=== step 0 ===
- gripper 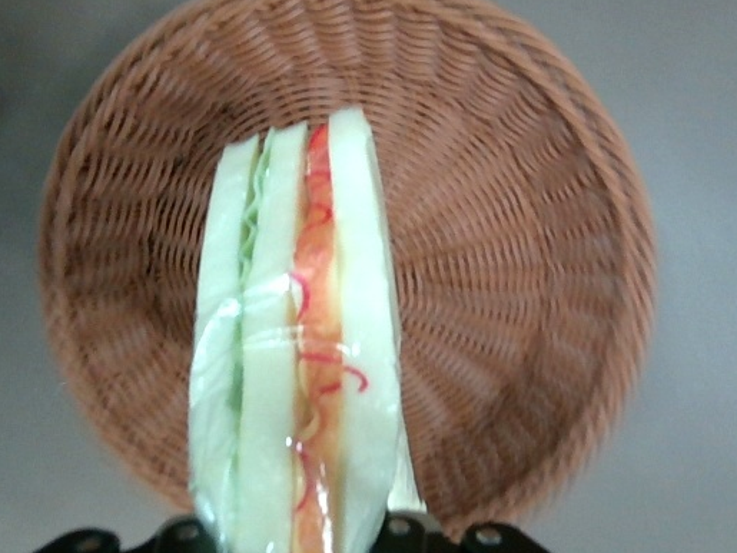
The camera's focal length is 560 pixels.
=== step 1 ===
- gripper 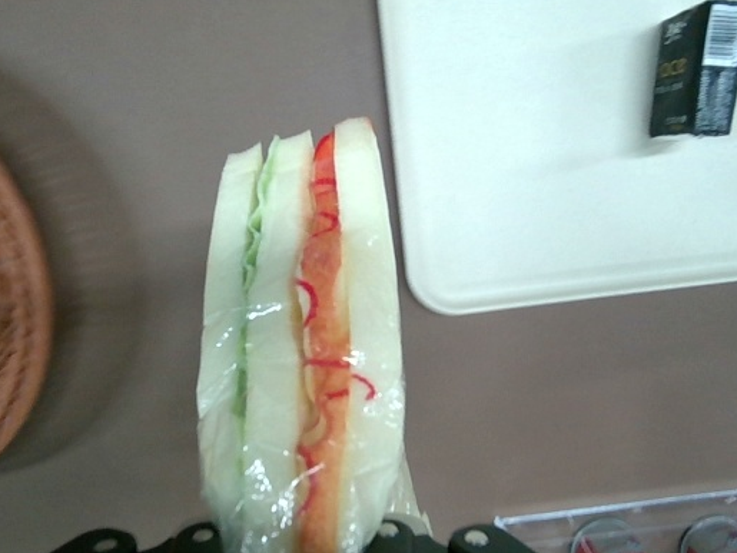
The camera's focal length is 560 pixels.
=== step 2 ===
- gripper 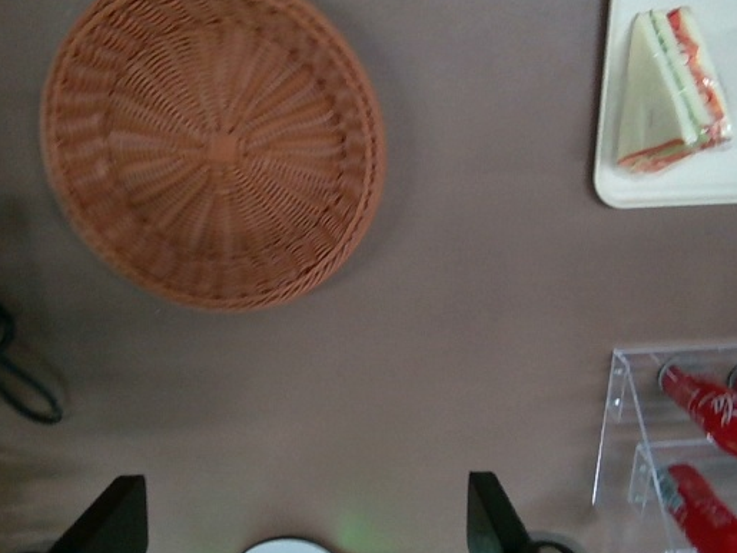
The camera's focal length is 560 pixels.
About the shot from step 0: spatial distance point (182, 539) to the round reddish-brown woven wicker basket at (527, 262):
0.232 metres
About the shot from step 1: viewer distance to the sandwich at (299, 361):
0.121 metres
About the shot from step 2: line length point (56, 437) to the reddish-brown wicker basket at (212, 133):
0.406 metres
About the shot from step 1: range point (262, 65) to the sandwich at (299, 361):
0.284 metres
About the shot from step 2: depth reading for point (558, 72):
0.520 metres
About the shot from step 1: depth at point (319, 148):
0.160 metres
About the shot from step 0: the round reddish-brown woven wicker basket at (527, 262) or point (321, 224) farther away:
the round reddish-brown woven wicker basket at (527, 262)
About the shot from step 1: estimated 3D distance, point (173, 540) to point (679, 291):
0.381 metres
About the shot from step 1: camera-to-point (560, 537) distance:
0.426 metres
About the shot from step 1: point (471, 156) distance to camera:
0.365 metres
